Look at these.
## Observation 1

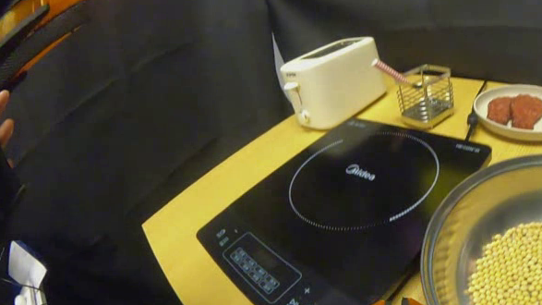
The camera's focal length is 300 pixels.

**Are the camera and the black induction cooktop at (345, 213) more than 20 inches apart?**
no

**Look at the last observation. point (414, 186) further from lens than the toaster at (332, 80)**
no

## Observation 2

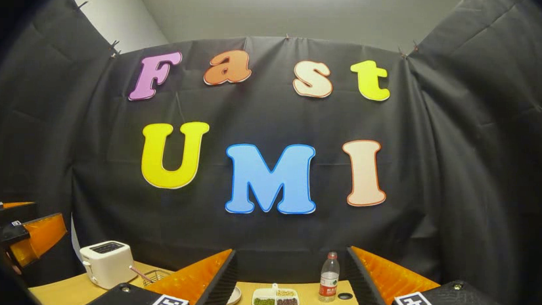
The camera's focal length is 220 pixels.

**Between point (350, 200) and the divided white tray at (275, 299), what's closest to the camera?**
the divided white tray at (275, 299)

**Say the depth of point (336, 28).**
77.1 inches

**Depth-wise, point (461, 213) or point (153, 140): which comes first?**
point (461, 213)

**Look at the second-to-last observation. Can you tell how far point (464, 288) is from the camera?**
7.8 inches

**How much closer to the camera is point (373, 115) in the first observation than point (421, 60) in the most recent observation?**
8.4 inches

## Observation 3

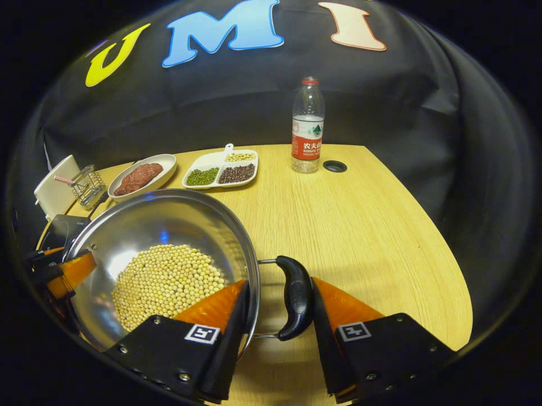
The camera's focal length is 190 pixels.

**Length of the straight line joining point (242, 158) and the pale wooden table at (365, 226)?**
12.5 inches

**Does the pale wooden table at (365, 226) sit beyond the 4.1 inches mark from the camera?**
yes

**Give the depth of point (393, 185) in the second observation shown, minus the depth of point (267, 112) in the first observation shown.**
-14.9 inches

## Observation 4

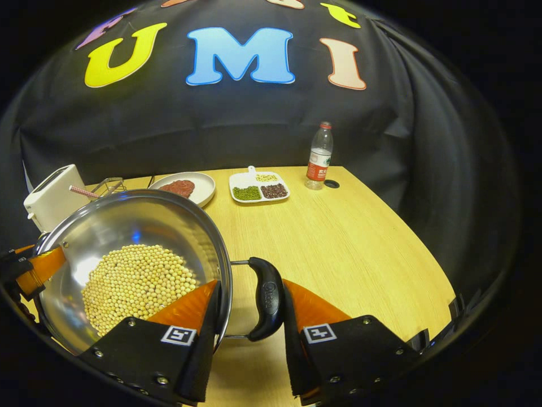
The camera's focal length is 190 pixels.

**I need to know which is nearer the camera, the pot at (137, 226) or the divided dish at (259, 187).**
the pot

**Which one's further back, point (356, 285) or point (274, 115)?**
point (274, 115)

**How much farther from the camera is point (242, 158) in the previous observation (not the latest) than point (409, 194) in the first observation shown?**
4.7 inches

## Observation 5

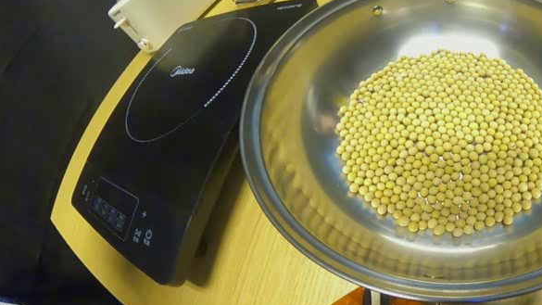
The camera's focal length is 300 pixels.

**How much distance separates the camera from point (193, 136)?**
10.4 inches

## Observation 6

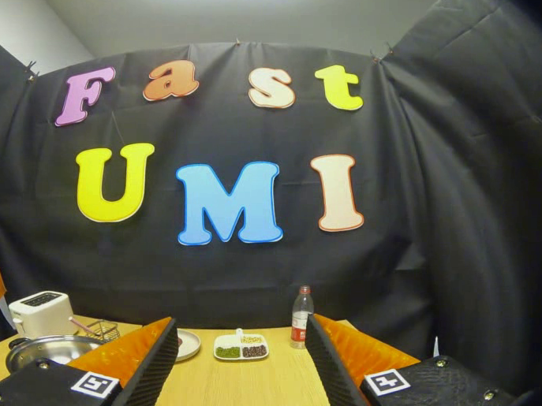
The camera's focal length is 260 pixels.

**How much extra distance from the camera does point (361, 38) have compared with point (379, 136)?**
36.6 inches

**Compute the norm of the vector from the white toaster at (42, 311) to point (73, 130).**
31.5 inches

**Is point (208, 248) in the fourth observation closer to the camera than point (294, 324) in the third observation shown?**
no

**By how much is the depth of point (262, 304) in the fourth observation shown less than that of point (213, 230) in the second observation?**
26.6 inches

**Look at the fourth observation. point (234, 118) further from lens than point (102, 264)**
yes

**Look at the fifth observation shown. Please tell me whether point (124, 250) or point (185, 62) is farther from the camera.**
point (185, 62)

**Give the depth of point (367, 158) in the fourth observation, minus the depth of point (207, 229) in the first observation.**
12.0 inches

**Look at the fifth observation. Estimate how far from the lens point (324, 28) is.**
8.0 inches

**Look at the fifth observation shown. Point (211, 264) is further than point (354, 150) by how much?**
2.1 inches

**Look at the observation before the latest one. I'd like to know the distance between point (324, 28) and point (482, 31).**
4.8 inches

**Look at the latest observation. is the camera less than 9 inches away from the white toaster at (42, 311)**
no

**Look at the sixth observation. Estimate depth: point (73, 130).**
30.4 inches

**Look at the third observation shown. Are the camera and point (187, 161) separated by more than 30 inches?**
no

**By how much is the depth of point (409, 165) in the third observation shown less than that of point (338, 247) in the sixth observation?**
14.9 inches

